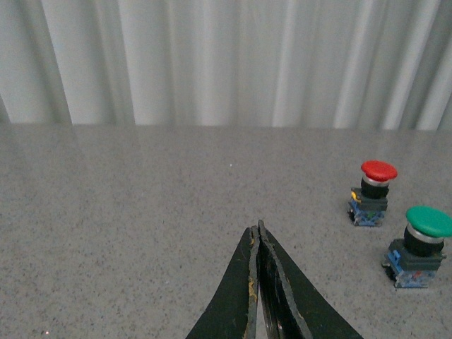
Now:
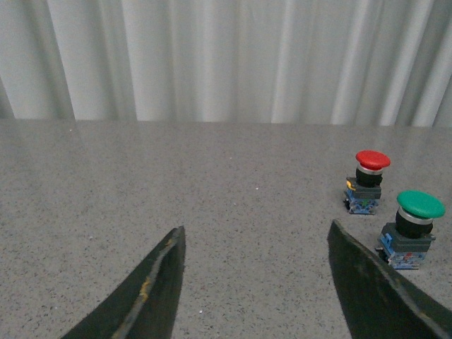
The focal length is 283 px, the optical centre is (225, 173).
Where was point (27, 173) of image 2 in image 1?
[22, 182]
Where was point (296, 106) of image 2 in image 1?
[298, 109]
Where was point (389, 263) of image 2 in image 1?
[397, 281]
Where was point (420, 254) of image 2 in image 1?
[430, 273]
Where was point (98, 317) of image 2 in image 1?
on the gripper
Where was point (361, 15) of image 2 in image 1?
[365, 16]
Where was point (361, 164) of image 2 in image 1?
[367, 175]
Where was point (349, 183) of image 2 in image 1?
[354, 194]
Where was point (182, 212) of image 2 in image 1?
[181, 225]
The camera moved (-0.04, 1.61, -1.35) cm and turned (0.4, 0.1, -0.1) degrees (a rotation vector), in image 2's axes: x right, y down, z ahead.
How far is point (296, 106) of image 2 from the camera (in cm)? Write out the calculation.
In image 1: (298, 109)
Lens distortion: small
With the camera's turn undone = (298, 109) rotated by (-0.4, -0.1, 0.1) degrees = (297, 111)
Disparity in y = 111 - 106 = 5 px, too small to triangulate
Depth: about 66.0 cm
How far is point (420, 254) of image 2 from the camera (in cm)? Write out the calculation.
In image 1: (430, 273)
Lens distortion: small
With the camera's turn undone = (430, 273) rotated by (-0.4, -0.1, 0.1) degrees = (430, 275)
Disparity in y = 275 - 254 = 21 px
Pixels from centre = 275 - 173 = 102 px
Depth = (focal length * move down - pixels from centre * move ahead) / disparity = (283 * 1.61 - 102 * (-1.35)) / 21 = (455.63 - (-137.7)) / 21 = 593.33 / 21 = 28.3 cm
